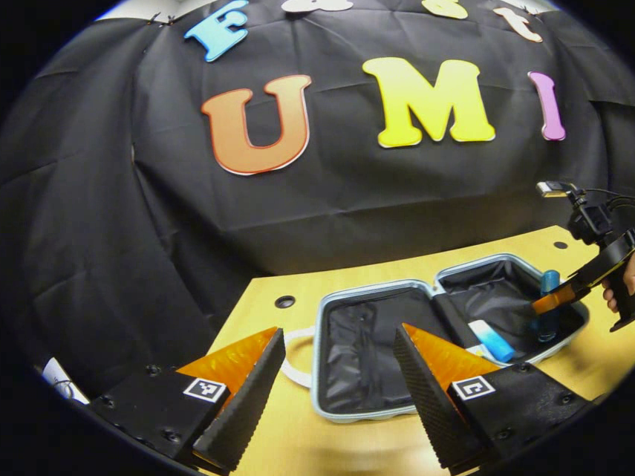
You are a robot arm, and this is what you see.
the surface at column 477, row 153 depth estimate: 491mm
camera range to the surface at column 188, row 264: 677mm
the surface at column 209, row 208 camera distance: 615mm
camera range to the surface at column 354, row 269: 636mm
